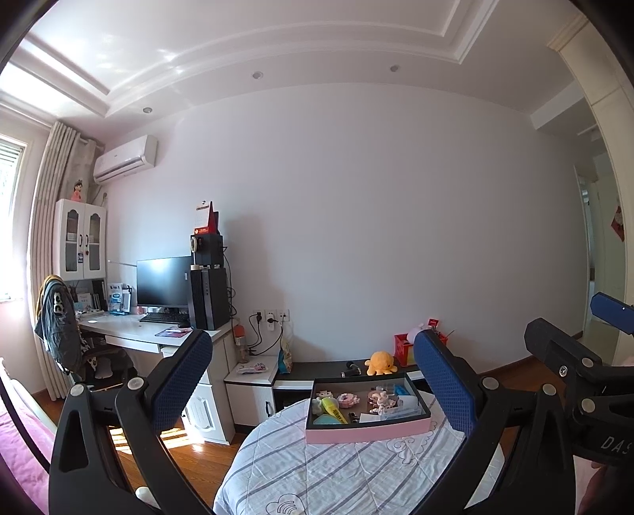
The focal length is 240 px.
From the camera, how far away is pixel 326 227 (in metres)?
1.668

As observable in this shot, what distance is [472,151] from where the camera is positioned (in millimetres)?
1620

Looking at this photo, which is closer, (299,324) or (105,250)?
(299,324)

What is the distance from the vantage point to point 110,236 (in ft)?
5.867

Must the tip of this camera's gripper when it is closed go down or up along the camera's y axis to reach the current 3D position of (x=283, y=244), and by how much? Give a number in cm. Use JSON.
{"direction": "up", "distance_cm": 14.8}

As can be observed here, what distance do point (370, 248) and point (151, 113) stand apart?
2.350 meters

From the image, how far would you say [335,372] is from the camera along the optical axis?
1437mm

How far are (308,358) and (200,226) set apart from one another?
1.168m

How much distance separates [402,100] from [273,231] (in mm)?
1565

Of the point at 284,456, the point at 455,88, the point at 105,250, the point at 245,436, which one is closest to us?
the point at 284,456

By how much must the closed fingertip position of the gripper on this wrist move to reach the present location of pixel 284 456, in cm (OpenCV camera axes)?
(-5.5, 37.6, 25.7)

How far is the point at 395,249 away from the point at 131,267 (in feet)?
7.254

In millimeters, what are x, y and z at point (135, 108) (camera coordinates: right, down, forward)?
(-1623, -1408, 1478)

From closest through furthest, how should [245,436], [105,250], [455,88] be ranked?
[245,436], [455,88], [105,250]

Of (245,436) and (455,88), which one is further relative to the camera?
(455,88)

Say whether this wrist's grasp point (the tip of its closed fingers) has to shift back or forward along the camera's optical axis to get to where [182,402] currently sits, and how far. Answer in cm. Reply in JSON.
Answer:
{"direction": "back", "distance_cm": 5.1}

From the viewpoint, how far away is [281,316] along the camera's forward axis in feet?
5.457

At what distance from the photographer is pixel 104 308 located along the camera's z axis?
5.606ft

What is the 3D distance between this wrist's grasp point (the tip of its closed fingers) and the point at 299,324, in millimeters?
1583

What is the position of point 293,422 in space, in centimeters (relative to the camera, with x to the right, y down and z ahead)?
(-4.6, 41.1, 52.2)

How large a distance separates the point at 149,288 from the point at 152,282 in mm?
59

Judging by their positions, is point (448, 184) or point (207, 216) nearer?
point (207, 216)

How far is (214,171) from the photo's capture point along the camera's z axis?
68.04 inches

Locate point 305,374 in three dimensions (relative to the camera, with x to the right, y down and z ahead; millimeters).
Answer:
(-36, 728, 1438)

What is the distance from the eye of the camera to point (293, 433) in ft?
1.555

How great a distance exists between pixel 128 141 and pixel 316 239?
228.6 centimetres

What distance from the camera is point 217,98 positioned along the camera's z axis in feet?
5.629
